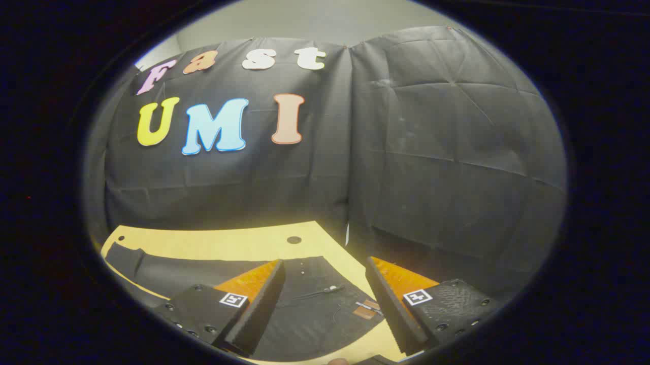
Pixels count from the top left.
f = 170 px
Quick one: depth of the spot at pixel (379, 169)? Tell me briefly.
About 77.3 cm.

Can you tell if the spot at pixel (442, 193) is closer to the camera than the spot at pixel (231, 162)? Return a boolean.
True

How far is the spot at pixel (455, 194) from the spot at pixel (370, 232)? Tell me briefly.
~48.2 cm

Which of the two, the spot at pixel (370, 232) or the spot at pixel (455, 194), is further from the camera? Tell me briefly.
the spot at pixel (370, 232)

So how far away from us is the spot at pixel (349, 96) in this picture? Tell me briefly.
Approximately 79.2 cm.

